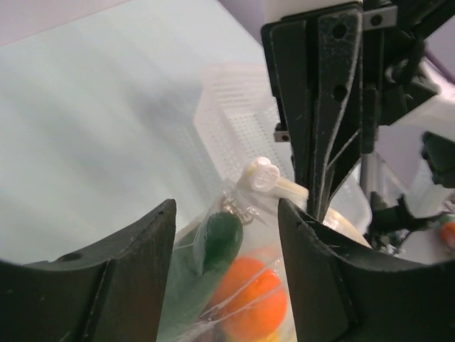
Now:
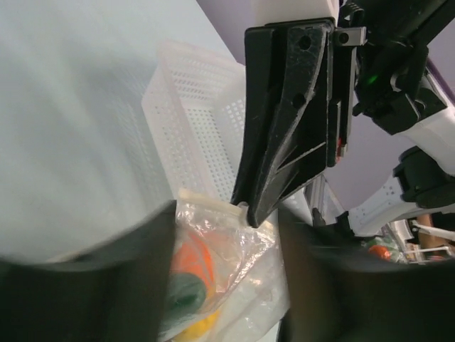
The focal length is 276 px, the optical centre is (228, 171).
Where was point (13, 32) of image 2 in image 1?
[88, 87]
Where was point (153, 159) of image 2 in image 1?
[212, 170]
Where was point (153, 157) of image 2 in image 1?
[211, 169]
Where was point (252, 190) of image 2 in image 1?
moved
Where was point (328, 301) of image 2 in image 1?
on the gripper
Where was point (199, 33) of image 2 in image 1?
[233, 41]
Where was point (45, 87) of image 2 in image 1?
[118, 126]
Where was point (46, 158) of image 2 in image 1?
[129, 185]
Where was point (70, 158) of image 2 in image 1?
[146, 182]
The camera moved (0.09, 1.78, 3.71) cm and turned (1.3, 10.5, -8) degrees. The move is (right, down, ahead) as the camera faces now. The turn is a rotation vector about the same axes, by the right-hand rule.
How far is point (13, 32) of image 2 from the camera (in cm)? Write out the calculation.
Match in image 1: (88, 87)
Lens distortion: small
Corrected for the turn = (88, 87) rotated by (-1.3, -10.5, 8) degrees = (34, 60)
Parallax in y = 60 - 32 = 28 px
Pixels from centre = 60 - 171 = -111 px
Depth = (focal length × move down - pixels from centre × move ahead) / parallax = (276 × 1.78 - (-111) × 3.71) / 28 = (491.28 - (-411.81)) / 28 = 903.09 / 28 = 32.3 cm
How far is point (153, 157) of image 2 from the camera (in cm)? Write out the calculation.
Match in image 1: (211, 169)
Lens distortion: small
Corrected for the turn = (211, 169) rotated by (-1.3, -10.5, 8) degrees = (159, 169)
Parallax in y = 169 - 157 = 12 px
Pixels from centre = 169 - 171 = -2 px
Depth = (focal length × move down - pixels from centre × move ahead) / parallax = (276 × 1.78 - (-2) × 3.71) / 12 = (491.28 - (-7.42)) / 12 = 498.7 / 12 = 41.6 cm
